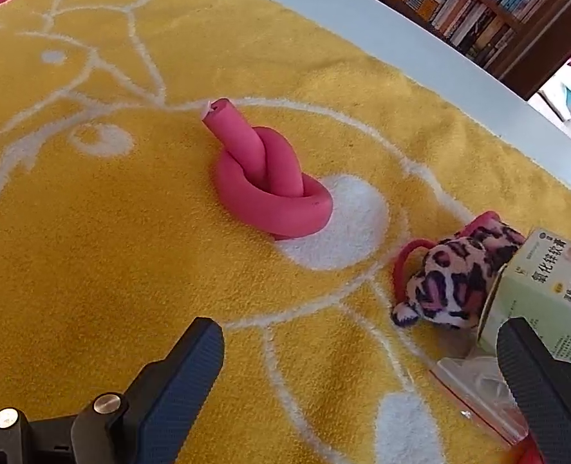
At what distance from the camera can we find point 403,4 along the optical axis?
4.306 feet

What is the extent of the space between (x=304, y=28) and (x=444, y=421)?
0.983 ft

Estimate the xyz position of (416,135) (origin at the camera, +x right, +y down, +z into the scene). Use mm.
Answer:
(95, -71, 272)

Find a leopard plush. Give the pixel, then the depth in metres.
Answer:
(450, 275), 0.163 metres

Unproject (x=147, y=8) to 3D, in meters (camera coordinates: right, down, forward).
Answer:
(-0.108, -0.159, 0.245)

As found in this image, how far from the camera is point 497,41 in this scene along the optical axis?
1130 mm

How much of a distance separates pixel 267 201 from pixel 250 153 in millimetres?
26

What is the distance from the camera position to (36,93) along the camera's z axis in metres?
0.17

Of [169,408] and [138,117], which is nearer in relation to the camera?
[169,408]

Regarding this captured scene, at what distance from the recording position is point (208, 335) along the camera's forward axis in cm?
10.9

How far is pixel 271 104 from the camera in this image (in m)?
0.23

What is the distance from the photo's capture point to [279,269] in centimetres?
17.5

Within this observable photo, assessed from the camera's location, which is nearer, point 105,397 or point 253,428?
point 105,397

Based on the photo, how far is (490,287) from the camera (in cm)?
16.1

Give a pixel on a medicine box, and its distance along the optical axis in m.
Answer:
(553, 308), 0.116 m

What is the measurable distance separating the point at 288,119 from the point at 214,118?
7.7 cm

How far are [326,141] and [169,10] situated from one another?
0.514 ft

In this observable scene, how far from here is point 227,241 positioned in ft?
0.57

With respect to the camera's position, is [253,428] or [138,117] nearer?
[253,428]

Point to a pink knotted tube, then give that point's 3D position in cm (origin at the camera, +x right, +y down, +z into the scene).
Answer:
(270, 185), at (-0.7, -2.1, 18.0)
